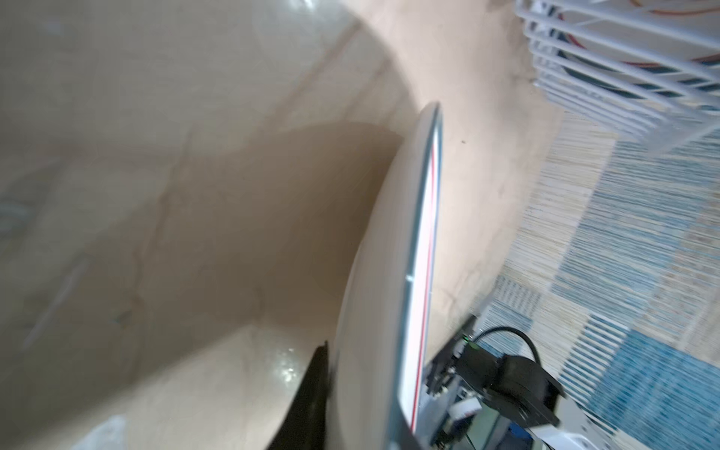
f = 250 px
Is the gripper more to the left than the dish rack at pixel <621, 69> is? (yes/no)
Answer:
Yes
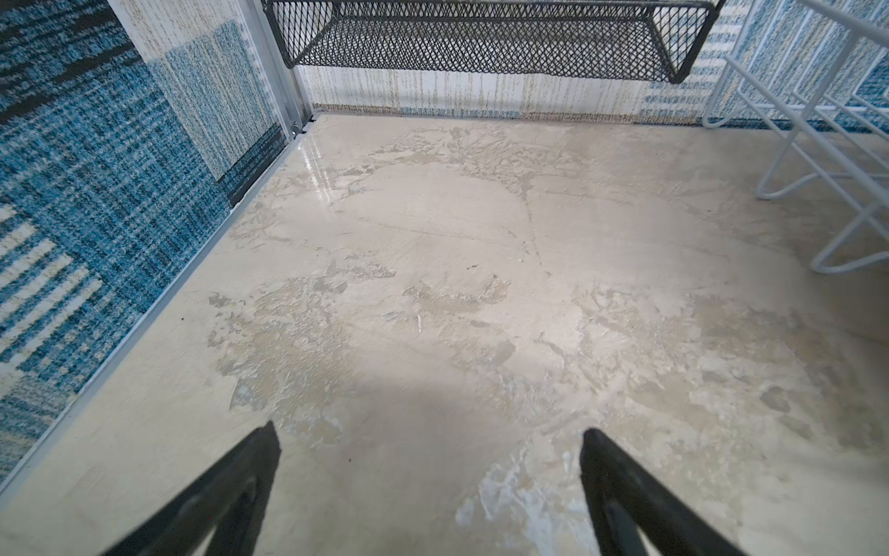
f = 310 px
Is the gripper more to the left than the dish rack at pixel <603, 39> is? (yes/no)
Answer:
Yes
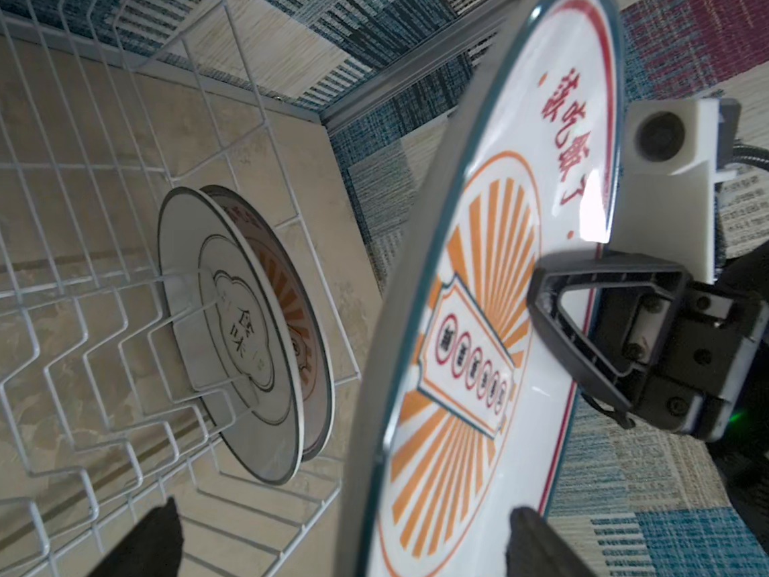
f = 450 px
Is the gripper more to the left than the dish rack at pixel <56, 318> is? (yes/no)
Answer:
No
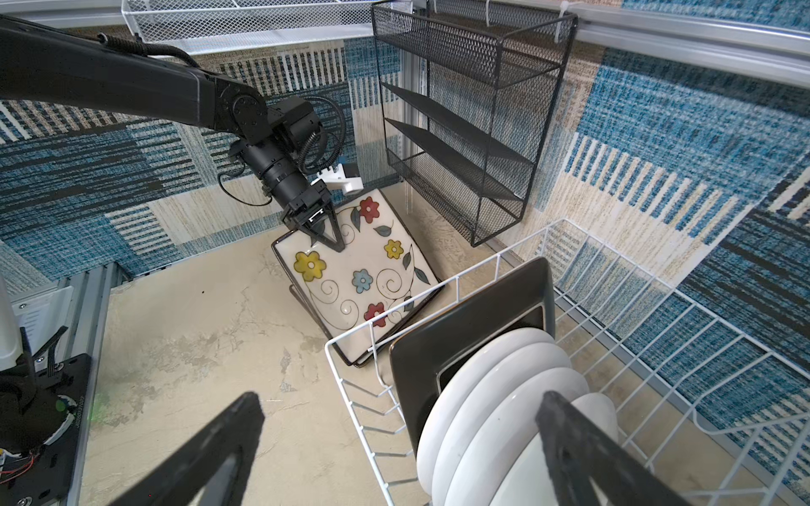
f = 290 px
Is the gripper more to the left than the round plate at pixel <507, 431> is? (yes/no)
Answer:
Yes
